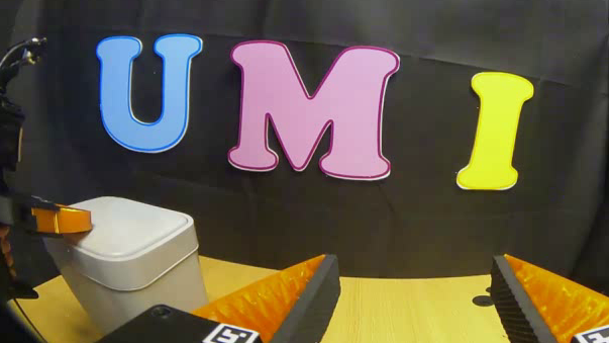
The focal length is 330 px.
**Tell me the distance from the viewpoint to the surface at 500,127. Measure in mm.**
It's 633 millimeters away.

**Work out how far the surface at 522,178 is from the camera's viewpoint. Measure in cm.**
I'd say 66.5 centimeters.

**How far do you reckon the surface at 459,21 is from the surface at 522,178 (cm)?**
About 47.0 centimeters apart.

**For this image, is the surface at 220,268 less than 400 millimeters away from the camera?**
nope

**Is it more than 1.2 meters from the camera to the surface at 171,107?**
nope

